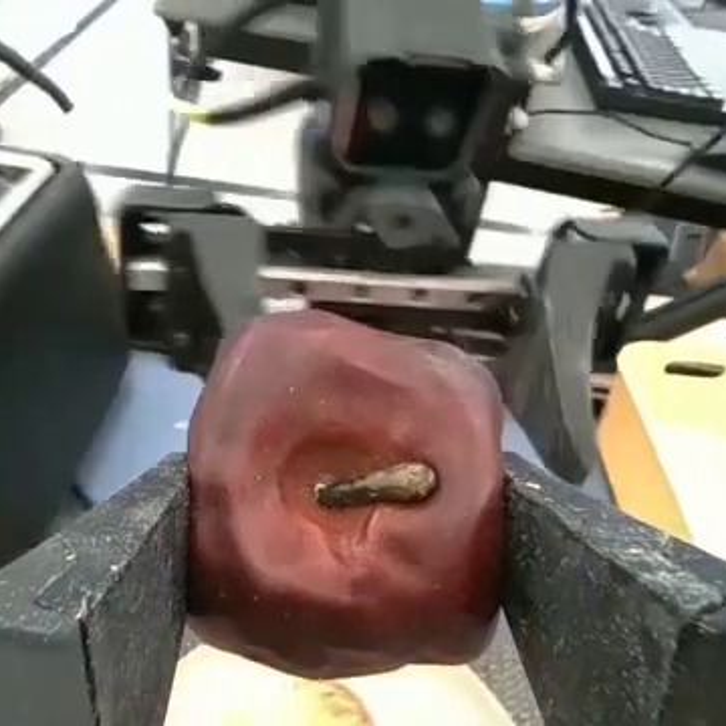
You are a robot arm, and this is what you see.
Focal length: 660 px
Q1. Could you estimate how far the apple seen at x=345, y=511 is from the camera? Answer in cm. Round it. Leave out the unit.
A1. 9

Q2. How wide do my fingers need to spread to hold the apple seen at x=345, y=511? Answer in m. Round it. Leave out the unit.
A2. 0.04

